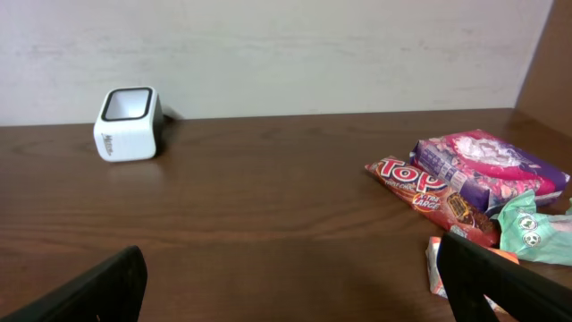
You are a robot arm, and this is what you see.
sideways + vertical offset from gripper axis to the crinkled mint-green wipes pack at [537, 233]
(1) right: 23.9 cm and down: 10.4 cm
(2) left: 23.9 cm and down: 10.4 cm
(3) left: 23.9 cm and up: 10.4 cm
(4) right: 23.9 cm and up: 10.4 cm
(1)
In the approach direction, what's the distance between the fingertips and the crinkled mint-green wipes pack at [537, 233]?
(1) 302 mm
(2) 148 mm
(2)
